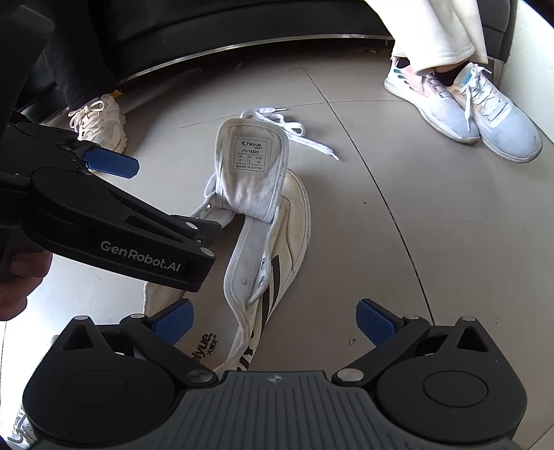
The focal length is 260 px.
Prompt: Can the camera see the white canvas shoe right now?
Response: Yes.

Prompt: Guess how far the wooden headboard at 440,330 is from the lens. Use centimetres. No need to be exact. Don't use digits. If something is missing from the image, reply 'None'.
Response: None

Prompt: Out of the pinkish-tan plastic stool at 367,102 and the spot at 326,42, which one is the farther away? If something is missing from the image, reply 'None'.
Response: None

